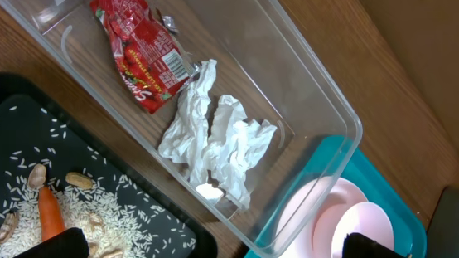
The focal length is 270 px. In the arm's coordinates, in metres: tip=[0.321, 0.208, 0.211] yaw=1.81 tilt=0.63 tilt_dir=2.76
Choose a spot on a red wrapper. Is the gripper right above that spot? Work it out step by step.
Red wrapper: at (142, 55)
Going straight down, the gripper lands at: (136, 185)
Offset right in the image ≈ -0.001 m
Offset up in the image ≈ 0.137 m
Image right, in the arm's axes = (cos(yaw), sin(yaw)) = (cos(1.81), sin(1.81)) = (-0.237, 0.972)
Image up, in the arm's axes = (-sin(yaw), cos(yaw)) = (-0.972, -0.237)
Move = offset right · image right + offset up · image up = -0.001 · (-0.237, 0.972) + 0.137 · (-0.972, -0.237) = (-0.133, -0.033) m
Target = tip + move = (0.321, 0.208) + (-0.133, -0.033) = (0.188, 0.175) m
Length of the move = √((-0.133)² + (-0.033)²) = 0.137 m
Lined up (within 0.02 m)? 0.137 ≥ 0.02, so no
